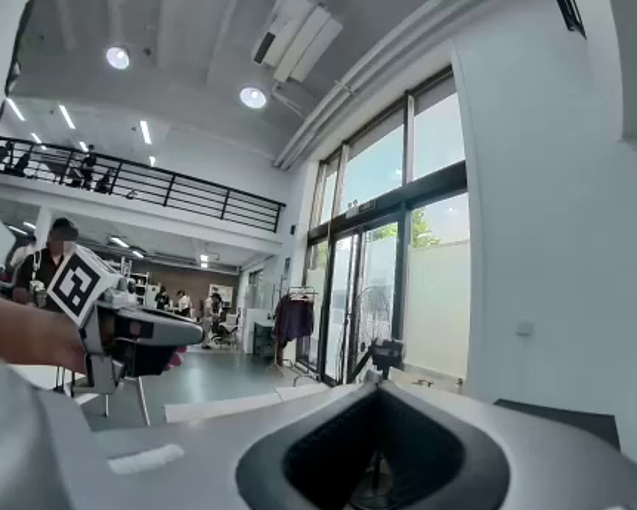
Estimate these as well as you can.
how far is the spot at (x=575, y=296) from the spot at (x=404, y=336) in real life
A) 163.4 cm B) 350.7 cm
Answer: A
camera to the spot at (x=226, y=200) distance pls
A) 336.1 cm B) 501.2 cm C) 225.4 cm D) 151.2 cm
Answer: B
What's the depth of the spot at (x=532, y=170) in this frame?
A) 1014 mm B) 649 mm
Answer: A
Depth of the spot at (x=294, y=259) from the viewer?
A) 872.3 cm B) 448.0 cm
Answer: B
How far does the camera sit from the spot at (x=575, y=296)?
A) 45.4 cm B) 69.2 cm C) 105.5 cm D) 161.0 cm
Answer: B
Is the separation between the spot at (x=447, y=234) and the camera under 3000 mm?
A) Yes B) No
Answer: A
